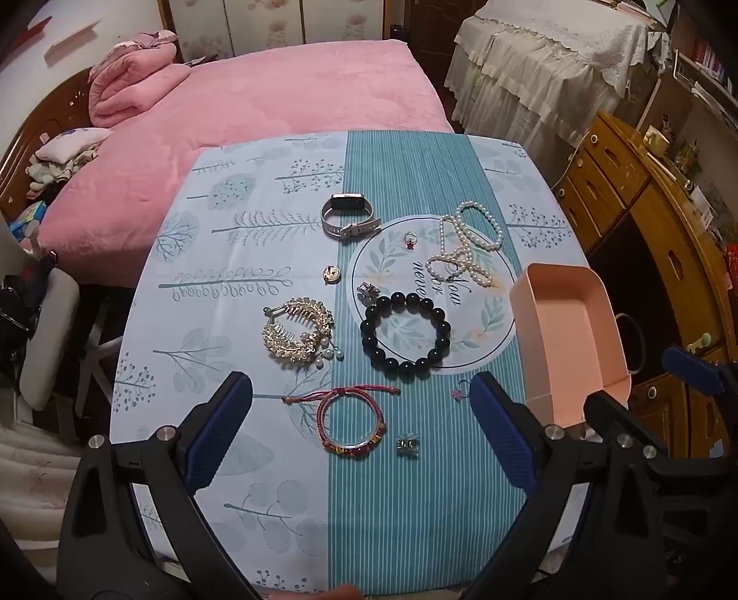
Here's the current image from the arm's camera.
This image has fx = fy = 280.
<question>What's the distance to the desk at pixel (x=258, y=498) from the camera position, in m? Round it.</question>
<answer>Relative to the camera, the desk at pixel (x=258, y=498) sits at a depth of 0.20 metres.</answer>
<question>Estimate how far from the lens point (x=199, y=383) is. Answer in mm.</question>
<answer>Measured from the camera, point (x=199, y=383) is 255 millimetres away.</answer>
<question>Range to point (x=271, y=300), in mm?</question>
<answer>Measured from the camera, point (x=271, y=300) is 303 millimetres away.</answer>
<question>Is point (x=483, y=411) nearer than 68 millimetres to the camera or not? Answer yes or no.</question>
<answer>No</answer>
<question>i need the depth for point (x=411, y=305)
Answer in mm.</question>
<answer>The z-distance from the camera to point (x=411, y=305) is 299 millimetres.</answer>
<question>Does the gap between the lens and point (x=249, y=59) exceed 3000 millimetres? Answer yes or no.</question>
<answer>No</answer>
